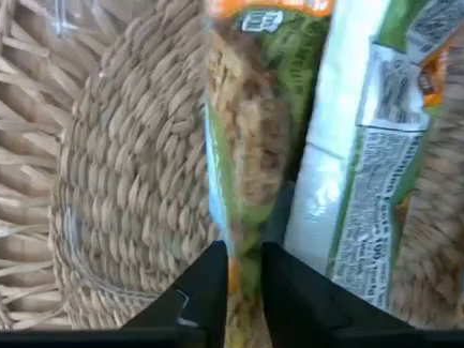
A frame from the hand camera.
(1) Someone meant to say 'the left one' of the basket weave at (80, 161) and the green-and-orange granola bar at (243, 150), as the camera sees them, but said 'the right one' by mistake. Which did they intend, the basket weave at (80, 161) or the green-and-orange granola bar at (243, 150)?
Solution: the basket weave
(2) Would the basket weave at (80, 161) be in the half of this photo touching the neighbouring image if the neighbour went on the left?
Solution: yes
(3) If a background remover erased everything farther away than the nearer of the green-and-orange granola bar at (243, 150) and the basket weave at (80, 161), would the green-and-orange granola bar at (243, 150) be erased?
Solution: no
